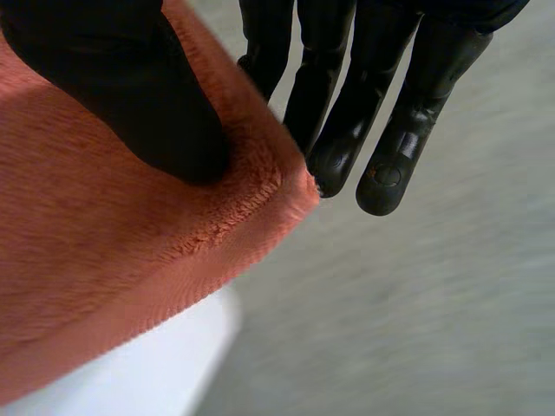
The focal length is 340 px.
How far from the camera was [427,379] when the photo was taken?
60.7cm

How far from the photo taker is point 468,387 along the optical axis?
23.45 inches

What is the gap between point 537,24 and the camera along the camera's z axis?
1.521 feet

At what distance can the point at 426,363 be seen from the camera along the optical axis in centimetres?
60.1

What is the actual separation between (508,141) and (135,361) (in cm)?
59.1

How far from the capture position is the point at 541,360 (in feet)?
1.844

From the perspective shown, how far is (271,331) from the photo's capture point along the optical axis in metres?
0.645

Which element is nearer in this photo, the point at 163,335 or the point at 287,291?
the point at 163,335

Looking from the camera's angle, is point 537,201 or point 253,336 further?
point 253,336

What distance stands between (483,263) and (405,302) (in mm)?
139

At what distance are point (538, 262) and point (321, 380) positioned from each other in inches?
16.70

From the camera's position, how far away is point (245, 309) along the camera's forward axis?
2.118ft

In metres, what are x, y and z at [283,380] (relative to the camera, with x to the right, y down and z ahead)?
(0.017, 0.343, 0.665)

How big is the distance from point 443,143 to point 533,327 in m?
0.339

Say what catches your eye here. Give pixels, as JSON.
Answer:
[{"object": "orange towel", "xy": [96, 252]}]

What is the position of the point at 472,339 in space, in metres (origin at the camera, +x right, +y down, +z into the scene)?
(0.337, 0.229, 0.576)

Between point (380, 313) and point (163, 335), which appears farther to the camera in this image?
point (380, 313)

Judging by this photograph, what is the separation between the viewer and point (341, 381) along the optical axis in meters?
0.642
